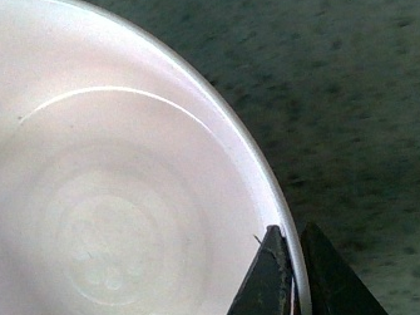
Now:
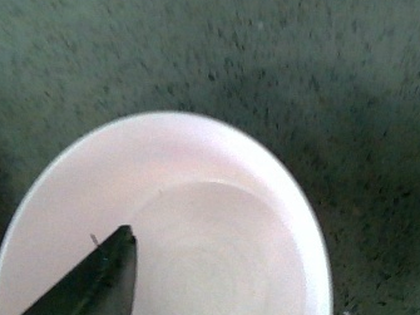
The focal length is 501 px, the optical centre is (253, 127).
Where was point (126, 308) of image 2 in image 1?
on the gripper
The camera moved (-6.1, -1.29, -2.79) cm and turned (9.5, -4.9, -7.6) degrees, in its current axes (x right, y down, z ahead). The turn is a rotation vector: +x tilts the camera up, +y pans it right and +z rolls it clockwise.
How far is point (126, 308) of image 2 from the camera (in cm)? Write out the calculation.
Same point in image 1: it moves with the camera, so can't triangulate
Depth ~ 9.6 cm
